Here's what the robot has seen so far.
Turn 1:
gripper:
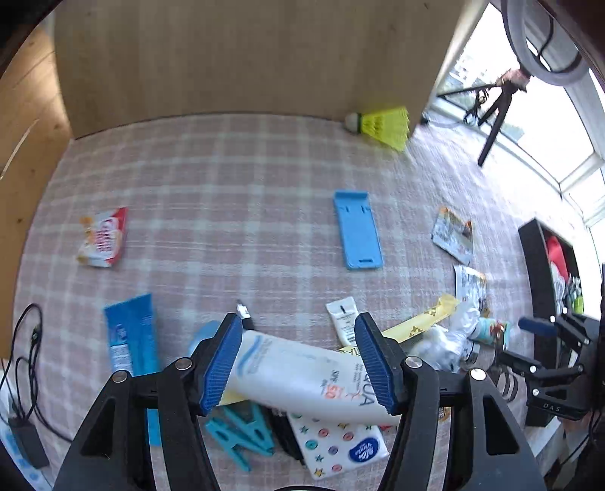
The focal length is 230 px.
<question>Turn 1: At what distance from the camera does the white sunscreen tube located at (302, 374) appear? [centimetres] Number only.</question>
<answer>11.8</answer>
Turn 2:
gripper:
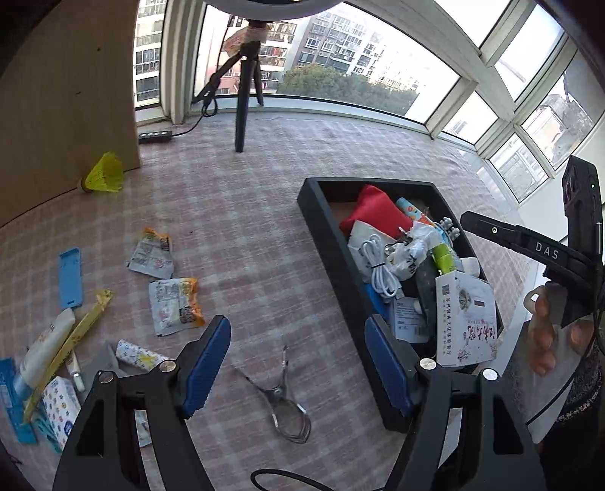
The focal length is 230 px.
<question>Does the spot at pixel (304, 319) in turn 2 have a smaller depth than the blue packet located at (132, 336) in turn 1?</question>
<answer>No</answer>
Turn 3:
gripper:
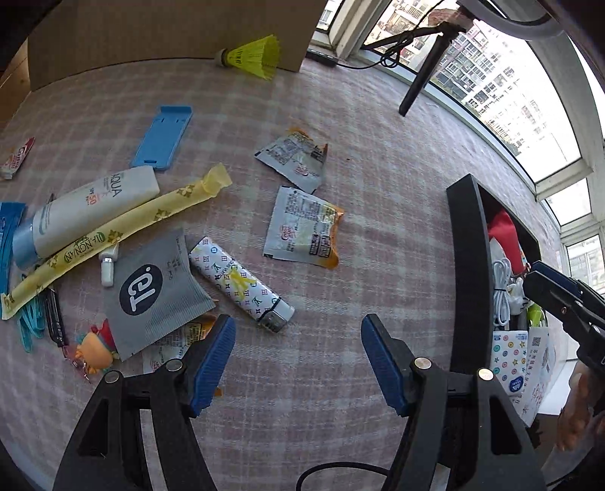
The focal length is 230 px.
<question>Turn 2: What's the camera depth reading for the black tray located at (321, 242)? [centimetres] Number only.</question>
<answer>29.7</answer>
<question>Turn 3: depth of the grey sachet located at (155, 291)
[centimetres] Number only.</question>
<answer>12.0</answer>
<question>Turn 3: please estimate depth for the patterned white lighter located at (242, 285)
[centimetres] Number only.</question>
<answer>14.8</answer>
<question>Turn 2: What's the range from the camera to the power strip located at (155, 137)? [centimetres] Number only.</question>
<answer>30.0</answer>
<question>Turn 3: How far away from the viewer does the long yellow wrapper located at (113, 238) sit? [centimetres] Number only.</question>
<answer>12.2</answer>
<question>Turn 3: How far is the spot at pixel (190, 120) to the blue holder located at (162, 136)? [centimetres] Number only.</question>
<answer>3.3</answer>
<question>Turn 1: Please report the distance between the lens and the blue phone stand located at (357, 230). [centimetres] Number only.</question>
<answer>20.8</answer>
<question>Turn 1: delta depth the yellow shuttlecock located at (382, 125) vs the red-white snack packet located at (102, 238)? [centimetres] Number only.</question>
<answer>6.4</answer>
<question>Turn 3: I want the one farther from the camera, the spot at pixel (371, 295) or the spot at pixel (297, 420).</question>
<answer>spot at pixel (371, 295)</answer>
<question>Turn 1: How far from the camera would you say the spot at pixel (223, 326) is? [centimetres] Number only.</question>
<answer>9.9</answer>
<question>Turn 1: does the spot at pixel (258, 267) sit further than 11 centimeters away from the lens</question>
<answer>Yes</answer>
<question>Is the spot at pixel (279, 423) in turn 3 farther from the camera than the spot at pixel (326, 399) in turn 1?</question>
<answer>Yes</answer>
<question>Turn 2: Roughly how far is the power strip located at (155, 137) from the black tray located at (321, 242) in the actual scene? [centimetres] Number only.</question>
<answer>32.8</answer>
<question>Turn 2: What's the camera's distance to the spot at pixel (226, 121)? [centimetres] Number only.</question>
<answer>38.3</answer>
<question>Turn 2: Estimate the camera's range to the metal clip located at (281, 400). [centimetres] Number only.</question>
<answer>21.0</answer>
